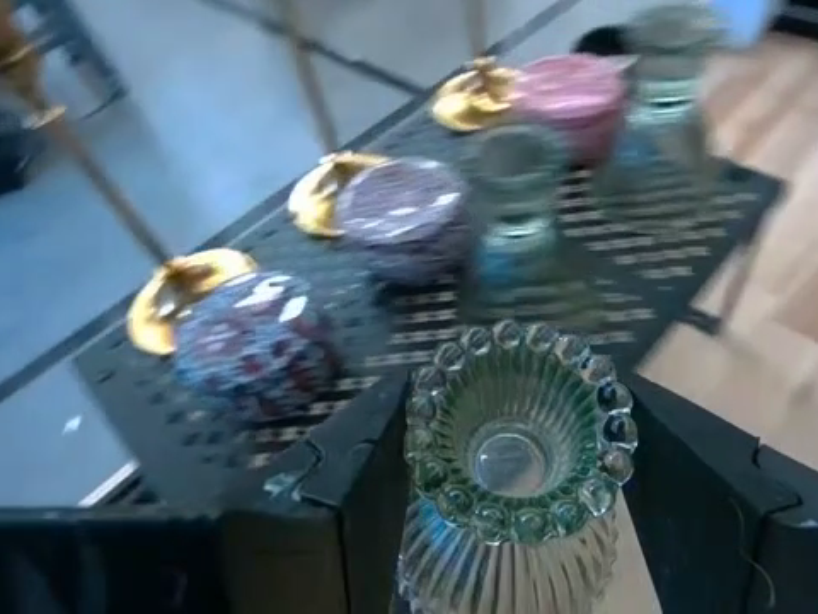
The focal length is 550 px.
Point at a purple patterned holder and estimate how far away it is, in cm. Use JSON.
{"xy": [258, 359], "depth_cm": 25.3}
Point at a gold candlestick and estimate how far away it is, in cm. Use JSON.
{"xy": [190, 275], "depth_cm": 31.7}
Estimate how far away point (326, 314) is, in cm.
29.1
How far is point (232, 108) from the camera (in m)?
2.444
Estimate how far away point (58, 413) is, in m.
1.450
